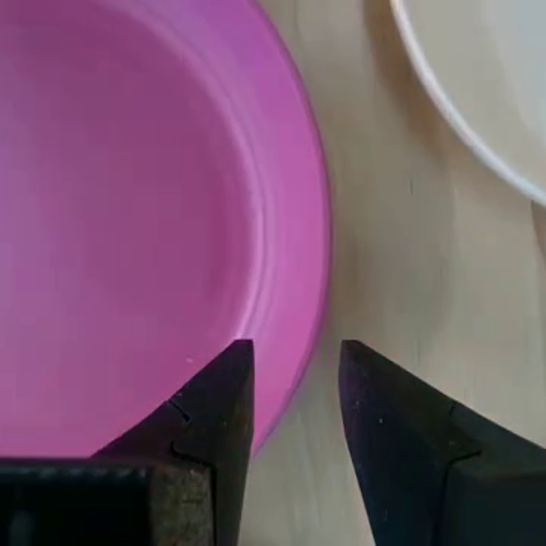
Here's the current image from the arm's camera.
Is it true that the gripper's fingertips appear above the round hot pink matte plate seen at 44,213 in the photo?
Nope.
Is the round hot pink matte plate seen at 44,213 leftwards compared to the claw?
yep
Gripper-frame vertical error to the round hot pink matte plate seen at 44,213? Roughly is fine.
Move the gripper 2 centimeters up.
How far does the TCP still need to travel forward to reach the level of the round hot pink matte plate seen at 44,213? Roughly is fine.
Around 5 centimeters to go.
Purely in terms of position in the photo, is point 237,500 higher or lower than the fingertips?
In the photo, point 237,500 appears lower than the fingertips.
